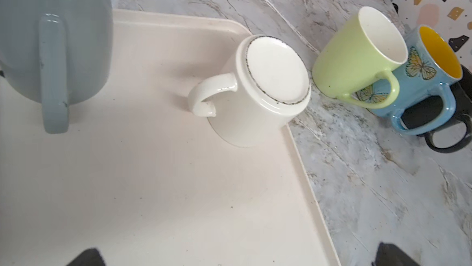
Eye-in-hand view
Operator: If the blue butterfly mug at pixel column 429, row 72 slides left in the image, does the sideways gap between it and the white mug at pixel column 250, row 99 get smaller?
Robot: yes
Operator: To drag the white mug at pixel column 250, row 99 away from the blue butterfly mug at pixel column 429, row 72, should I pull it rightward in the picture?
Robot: no
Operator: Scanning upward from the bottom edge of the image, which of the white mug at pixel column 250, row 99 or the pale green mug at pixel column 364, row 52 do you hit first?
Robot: the white mug
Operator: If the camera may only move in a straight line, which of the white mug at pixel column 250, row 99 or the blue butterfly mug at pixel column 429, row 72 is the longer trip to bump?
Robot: the blue butterfly mug
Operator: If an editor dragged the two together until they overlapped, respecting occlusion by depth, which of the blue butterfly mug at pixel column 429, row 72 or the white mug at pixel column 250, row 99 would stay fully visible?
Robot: the white mug
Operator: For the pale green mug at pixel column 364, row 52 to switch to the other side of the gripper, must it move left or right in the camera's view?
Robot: left
